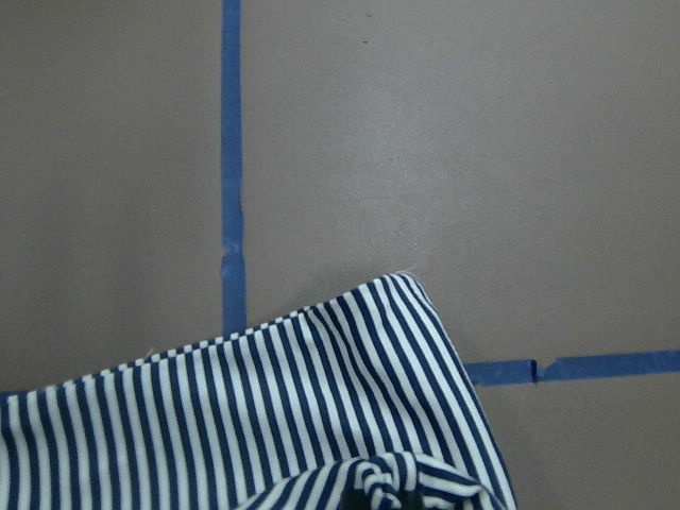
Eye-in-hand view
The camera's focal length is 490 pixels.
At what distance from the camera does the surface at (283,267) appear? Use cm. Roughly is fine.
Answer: I'd say 22 centimeters.
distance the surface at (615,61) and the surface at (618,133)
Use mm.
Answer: roughly 56 millimeters
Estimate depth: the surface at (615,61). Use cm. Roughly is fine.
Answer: Its depth is about 30 centimeters.
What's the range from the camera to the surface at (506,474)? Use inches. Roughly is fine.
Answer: I'd say 7 inches.
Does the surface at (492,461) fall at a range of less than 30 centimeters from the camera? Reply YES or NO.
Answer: YES
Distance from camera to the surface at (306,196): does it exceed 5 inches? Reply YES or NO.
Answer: YES
